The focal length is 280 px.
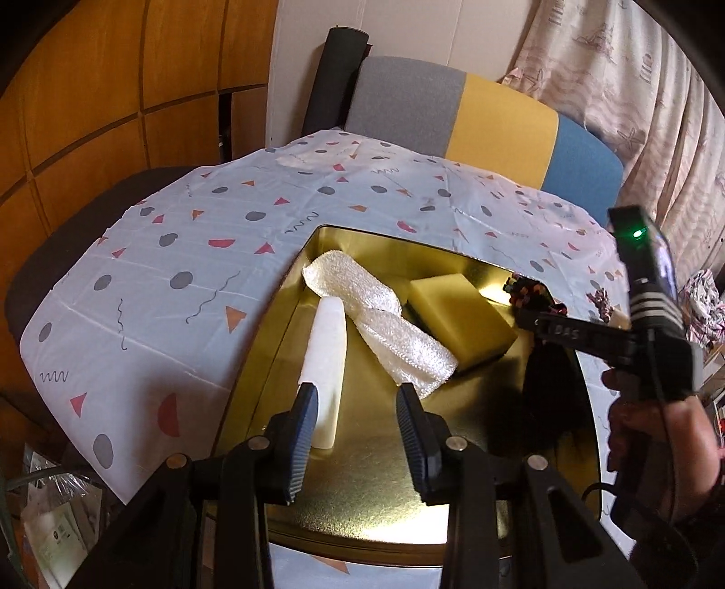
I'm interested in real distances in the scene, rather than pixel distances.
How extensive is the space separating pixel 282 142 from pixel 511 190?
113.3cm

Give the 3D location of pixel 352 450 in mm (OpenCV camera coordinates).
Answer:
(-3, 97, 185)

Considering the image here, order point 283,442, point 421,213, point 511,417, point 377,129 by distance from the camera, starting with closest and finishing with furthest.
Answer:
1. point 283,442
2. point 511,417
3. point 421,213
4. point 377,129

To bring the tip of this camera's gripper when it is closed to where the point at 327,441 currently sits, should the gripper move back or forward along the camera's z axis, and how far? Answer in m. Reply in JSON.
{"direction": "forward", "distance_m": 0.043}

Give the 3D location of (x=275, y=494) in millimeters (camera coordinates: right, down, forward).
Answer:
(-22, 48, 62)

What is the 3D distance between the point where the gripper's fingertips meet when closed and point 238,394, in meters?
0.078

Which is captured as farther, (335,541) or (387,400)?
(387,400)

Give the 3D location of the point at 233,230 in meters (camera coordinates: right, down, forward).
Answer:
(-0.169, -0.118, 0.344)

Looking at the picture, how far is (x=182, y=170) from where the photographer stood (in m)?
0.499

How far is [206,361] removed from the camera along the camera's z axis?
0.215 m

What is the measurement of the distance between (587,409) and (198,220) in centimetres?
52.2

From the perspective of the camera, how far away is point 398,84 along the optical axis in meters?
0.724

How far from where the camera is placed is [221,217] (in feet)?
1.192

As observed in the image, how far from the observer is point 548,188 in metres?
0.773

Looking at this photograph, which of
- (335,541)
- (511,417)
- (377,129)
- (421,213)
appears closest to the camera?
(335,541)

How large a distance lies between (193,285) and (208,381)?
0.127 meters

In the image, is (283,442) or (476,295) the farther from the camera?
(476,295)

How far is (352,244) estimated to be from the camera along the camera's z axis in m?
0.292

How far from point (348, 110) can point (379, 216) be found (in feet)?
2.434

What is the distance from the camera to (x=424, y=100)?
28.91 inches

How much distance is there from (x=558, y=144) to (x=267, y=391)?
3.786 feet

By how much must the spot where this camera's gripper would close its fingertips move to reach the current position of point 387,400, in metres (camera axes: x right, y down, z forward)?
(0.025, 0.033, 0.085)

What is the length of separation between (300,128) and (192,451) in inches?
56.83

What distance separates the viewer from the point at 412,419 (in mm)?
89

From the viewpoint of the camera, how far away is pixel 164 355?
209mm

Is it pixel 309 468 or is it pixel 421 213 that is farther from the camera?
pixel 421 213

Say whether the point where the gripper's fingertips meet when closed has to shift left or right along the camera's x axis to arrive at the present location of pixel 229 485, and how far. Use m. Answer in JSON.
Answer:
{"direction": "left", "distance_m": 0.032}
